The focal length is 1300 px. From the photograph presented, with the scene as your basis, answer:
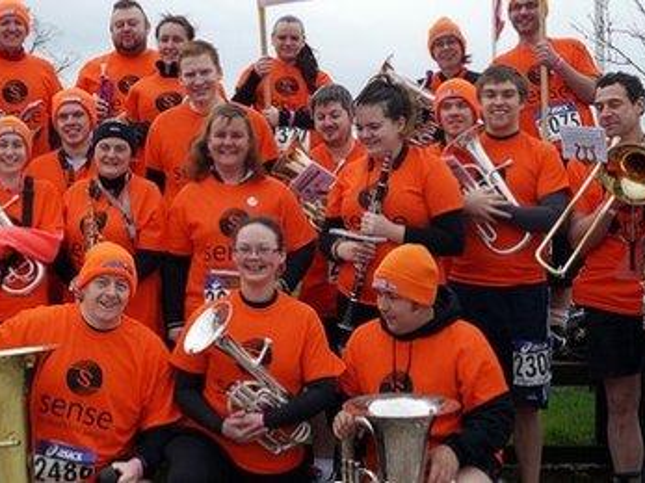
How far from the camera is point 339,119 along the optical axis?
7327 mm

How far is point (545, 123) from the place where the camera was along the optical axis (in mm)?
7970

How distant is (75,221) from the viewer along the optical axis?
266 inches

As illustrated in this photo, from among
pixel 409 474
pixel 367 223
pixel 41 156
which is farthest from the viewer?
pixel 41 156

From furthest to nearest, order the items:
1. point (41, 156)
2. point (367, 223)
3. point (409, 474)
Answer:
point (41, 156), point (367, 223), point (409, 474)

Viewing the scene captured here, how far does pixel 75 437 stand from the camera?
5677mm

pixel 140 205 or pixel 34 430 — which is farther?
pixel 140 205

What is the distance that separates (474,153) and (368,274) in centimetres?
88

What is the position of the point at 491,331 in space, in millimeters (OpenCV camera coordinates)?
(845, 451, 6461)

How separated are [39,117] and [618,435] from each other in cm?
431

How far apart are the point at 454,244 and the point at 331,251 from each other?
23.9 inches

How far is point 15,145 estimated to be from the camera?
22.7ft

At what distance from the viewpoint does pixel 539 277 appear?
653 cm

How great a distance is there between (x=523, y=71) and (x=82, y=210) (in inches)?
126

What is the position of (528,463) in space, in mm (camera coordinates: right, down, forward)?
(1044, 1126, 6533)

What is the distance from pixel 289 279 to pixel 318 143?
180cm

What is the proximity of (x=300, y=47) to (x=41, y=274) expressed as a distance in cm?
326

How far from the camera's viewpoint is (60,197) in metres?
6.88

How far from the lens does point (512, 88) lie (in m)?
6.56

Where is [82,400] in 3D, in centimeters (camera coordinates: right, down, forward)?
(-103, 69, 570)

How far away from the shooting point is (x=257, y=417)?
560 centimetres

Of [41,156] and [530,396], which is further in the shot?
[41,156]
